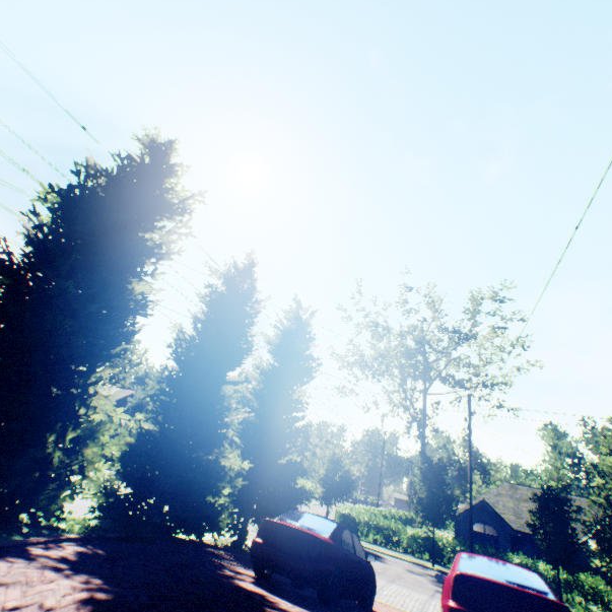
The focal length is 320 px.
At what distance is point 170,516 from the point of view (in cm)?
1016

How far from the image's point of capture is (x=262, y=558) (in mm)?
7095

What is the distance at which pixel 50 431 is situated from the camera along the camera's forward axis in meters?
6.11

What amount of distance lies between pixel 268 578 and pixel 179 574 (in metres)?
2.84

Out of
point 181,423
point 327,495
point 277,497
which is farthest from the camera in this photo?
point 327,495

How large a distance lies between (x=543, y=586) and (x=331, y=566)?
3843 millimetres

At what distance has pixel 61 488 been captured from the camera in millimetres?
6382

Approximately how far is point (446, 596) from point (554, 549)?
20729 mm

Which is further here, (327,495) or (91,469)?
(327,495)

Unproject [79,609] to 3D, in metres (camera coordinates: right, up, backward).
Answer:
(-2.45, -3.29, -3.57)

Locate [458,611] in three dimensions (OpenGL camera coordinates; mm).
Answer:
(2385, -4785, -5126)

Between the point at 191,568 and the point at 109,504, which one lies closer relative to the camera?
the point at 191,568

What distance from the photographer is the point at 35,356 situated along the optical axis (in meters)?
6.49

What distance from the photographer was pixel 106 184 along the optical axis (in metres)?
8.77

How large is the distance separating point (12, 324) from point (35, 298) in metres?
0.85

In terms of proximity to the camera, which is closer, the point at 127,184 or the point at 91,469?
the point at 91,469

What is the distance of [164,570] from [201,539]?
4.60m

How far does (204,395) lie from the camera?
453 inches

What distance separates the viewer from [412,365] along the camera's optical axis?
3045 cm

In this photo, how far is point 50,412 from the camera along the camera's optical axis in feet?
21.7

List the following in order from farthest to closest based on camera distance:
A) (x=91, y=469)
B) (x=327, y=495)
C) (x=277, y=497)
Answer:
(x=327, y=495) → (x=277, y=497) → (x=91, y=469)

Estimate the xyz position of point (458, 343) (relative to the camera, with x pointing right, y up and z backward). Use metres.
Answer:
(13.45, -3.33, -28.66)

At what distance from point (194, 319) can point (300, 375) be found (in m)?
7.05
